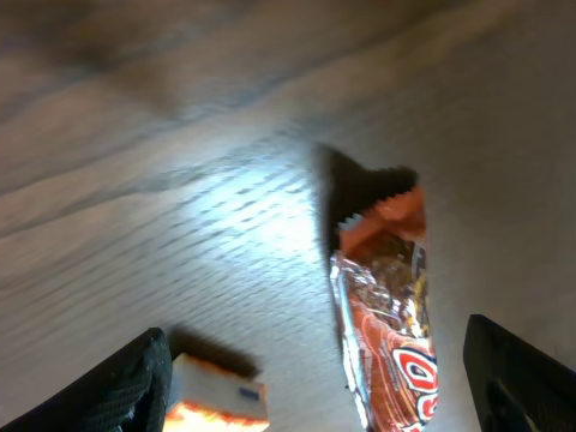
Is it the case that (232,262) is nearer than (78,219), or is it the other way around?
(78,219)

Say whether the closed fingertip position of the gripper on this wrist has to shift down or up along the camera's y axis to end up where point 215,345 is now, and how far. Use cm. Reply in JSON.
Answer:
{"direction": "down", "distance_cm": 3.2}

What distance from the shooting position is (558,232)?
19.1cm

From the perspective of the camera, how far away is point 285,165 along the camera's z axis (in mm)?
154

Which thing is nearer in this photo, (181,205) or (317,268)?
(181,205)

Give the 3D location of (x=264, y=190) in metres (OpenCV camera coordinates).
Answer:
(-0.009, -0.010, 0.158)

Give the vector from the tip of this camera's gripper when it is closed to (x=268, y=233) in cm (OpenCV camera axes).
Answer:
(-1.3, -2.7, 7.4)

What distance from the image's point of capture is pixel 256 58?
132mm

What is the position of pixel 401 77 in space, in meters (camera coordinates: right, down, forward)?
(0.042, -0.051, 0.141)

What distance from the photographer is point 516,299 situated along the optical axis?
214mm

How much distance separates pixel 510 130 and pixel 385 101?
5.8cm

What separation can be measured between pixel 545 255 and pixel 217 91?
18.4cm

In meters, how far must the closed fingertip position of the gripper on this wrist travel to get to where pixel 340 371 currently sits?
0.14

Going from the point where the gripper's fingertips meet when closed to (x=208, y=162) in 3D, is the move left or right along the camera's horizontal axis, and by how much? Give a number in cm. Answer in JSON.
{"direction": "left", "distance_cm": 3.5}

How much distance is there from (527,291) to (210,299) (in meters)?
0.17

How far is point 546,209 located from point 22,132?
0.22 meters

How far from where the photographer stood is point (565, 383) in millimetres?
62

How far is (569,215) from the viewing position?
186mm

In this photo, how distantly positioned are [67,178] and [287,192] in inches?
3.22

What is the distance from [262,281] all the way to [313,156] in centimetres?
6.6

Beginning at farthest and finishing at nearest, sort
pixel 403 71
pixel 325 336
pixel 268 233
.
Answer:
pixel 325 336 > pixel 268 233 > pixel 403 71

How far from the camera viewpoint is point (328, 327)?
0.672ft

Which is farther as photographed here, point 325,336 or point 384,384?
point 325,336

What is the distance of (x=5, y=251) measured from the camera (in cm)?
15.8

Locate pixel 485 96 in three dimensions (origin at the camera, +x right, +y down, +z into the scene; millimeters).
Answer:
(78, -47, 149)

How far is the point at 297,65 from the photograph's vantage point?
0.441 feet

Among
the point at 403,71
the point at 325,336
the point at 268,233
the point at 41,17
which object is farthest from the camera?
the point at 325,336
